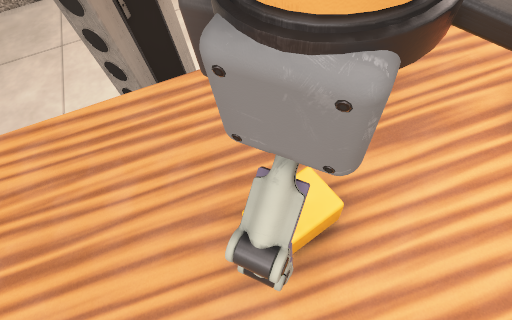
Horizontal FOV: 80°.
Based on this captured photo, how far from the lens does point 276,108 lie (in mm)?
85

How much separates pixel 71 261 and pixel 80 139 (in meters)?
0.145

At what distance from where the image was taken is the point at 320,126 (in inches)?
3.26

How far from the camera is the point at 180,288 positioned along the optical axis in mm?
268

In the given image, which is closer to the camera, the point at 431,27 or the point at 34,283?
the point at 431,27

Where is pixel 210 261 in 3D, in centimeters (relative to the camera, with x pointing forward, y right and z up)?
(27.7, -4.1, -9.2)

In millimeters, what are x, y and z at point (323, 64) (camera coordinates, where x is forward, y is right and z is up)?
(69, 15, 22)

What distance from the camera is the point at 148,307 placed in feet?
0.863

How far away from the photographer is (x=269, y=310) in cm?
25.2

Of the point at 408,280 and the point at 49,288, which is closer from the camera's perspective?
the point at 408,280

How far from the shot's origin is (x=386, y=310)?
0.244 meters

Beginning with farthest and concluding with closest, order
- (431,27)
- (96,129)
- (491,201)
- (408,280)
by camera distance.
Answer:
(96,129)
(491,201)
(408,280)
(431,27)

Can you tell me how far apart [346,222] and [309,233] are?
52 millimetres

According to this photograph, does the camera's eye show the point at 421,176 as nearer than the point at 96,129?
Yes

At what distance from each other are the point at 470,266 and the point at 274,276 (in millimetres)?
221

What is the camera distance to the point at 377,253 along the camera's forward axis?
0.872 ft

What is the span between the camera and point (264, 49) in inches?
2.89

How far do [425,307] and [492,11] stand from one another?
0.786ft

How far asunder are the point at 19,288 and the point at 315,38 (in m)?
0.348

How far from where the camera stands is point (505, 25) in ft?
0.245

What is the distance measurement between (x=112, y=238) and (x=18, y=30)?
2.236 metres

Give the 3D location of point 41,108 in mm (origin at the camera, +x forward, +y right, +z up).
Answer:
(1526, -1067, 256)

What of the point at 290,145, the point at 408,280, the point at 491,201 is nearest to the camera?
the point at 290,145
